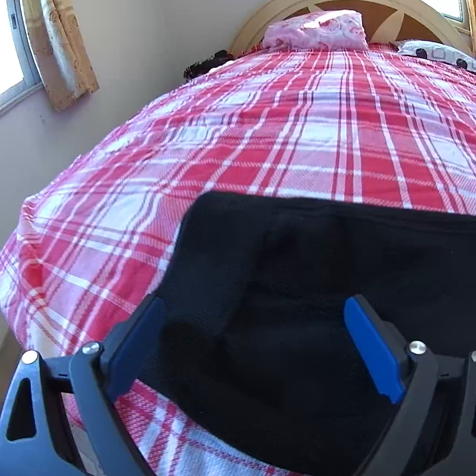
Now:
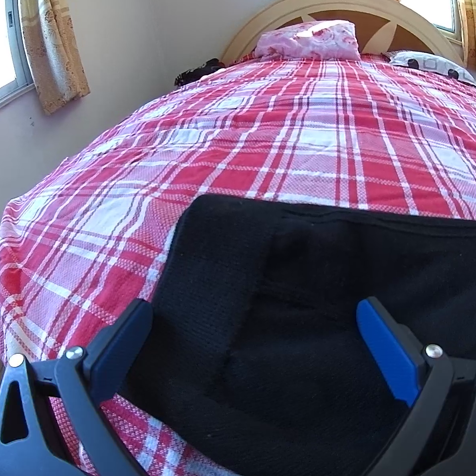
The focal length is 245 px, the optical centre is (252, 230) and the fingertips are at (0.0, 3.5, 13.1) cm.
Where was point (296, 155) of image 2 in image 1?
[297, 151]
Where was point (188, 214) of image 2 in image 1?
[192, 211]
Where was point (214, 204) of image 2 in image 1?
[214, 203]
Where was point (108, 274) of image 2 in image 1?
[124, 266]
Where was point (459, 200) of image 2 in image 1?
[455, 195]
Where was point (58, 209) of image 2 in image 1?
[75, 207]
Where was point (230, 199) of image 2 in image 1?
[230, 196]
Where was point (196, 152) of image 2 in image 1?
[204, 149]
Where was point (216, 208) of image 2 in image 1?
[216, 207]
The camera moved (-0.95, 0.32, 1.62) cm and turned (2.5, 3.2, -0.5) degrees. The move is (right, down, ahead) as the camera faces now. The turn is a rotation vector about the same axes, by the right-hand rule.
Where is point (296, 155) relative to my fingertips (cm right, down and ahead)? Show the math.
In image 1: (297, 151)
Lens distortion: small
Corrected for the turn = (297, 151) rotated by (-2.5, -3.2, 0.5) degrees = (283, 164)
Shift in x = 283 − 296 = -13 px
Pixels from centre = 283 − 252 = 31 px
Depth = (focal length × move right − pixels from centre × move ahead) ÷ shift = (245 × (-0.95) − 31 × 1.62) ÷ (-13) = (-232.75 − 50.22) ÷ (-13) = -282.97 ÷ (-13) = 21.8 cm
Right of the camera ≈ 4.0 cm
Down from the camera ≈ -7.0 cm
From the fingertips = (right, down, depth) − fingertips = (4.0, -7.0, 21.8) − (0.0, 3.5, 13.1) = (4.0, -10.5, 8.7) cm
Is that point where the fingertips would close? no
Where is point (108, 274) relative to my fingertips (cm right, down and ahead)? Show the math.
In image 1: (124, 266)
Lens distortion: too large to triangulate
Estimated depth ≈ 14.6 cm
Right of the camera ≈ -9.9 cm
Down from the camera ≈ 3.1 cm
From the fingertips = (right, down, depth) − fingertips = (-9.9, 3.1, 14.6) − (0.0, 3.5, 13.1) = (-9.9, -0.4, 1.5) cm
Is that point where the fingertips would close? no
